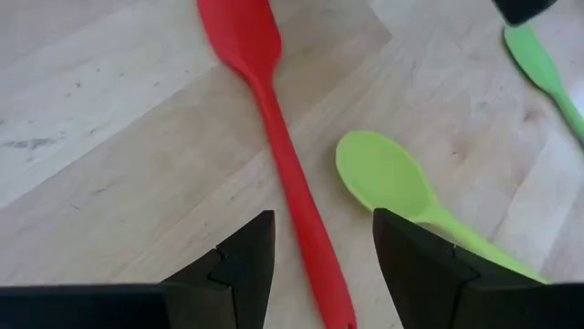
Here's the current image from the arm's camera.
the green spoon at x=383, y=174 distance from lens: 154 millimeters
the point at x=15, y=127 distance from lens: 109 millimeters
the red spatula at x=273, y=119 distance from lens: 146 millimeters
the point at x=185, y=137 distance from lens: 132 millimeters
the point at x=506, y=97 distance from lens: 221 millimeters
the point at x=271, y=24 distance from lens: 158 millimeters
